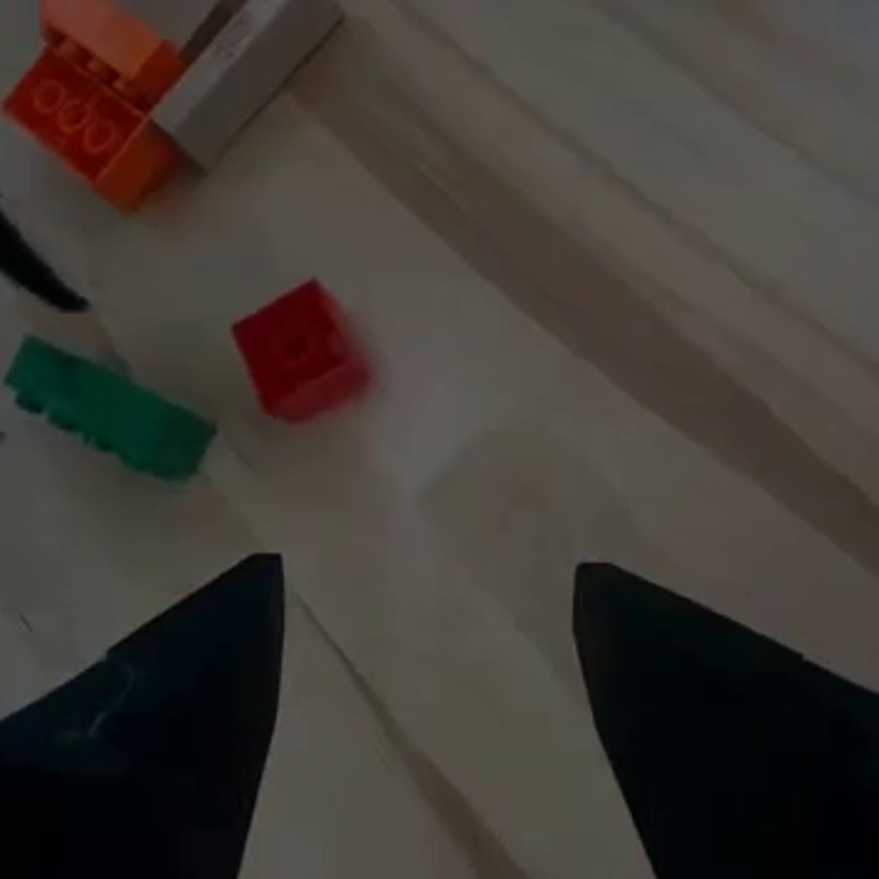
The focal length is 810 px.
**how far away is the green brick near (127, 420) from the camera in this shot
Measure in centimetres. Just the number.**
25.0

**Tell me whether the green brick near (127, 420) is left or right of the end effector.**
left

